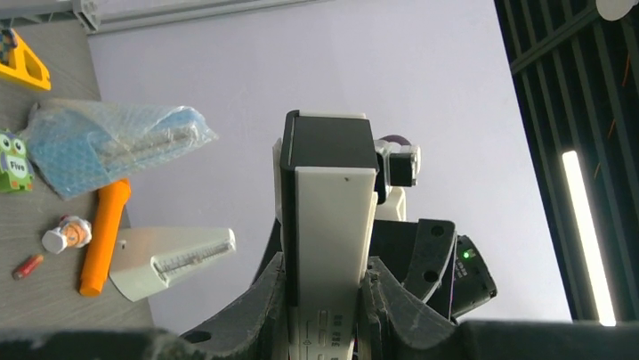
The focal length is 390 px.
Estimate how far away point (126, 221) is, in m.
0.772
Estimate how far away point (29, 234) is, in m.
0.449
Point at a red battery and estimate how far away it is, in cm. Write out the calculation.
Position in the image: (34, 260)
Opposite edges: (15, 279), (39, 255)
Span in pixels = sqrt((39 - 15)^2 + (279 - 255)^2) = 34 px
Physical span: about 3.8 cm
Distance = focal length * physical span / span in pixels = 390 * 3.8 / 34 = 43.6 cm
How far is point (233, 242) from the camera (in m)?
0.703
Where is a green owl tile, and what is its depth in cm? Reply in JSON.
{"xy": [5, 165], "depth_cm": 40.9}
